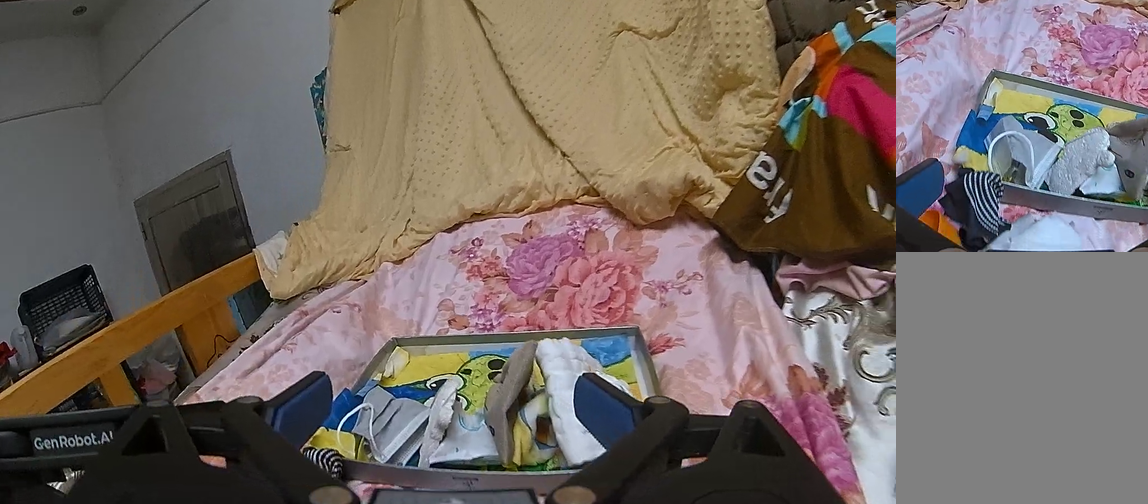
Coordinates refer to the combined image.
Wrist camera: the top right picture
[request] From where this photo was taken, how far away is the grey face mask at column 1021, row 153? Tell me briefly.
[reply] Depth: 36.4 cm.
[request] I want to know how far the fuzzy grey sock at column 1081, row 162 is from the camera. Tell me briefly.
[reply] It's 36.5 cm away.
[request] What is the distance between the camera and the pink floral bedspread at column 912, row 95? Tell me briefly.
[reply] The camera is 36.0 cm from the pink floral bedspread at column 912, row 95.
